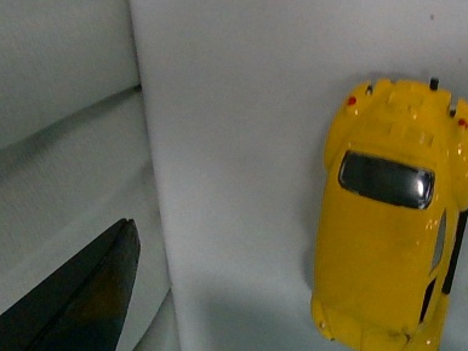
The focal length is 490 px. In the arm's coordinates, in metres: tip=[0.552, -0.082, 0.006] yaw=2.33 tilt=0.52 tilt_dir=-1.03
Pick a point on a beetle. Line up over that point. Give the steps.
Beetle: pixel (392, 229)
Spot straight below the gripper: (384, 147)
Gap right in the image ≈ 0.008 m
Gap up in the image ≈ -0.020 m
Image right, in the arm's axes = (cos(yaw), sin(yaw)) = (cos(2.33), sin(2.33)) = (-0.688, 0.725)
Image up, in the arm's axes = (-sin(yaw), cos(yaw)) = (-0.725, -0.688)
Move = gap right · image right + gap up · image up = 0.008 · (-0.688, 0.725) + (-0.020) · (-0.725, -0.688) = (0.009, 0.020) m
Goal = tip + move = (0.552, -0.082) + (0.009, 0.020) = (0.561, -0.062) m
Distance to move = √(0.009² + 0.020²) = 0.022 m
Lined up already (within 0.02 m)? 0.022 ≥ 0.02, so no
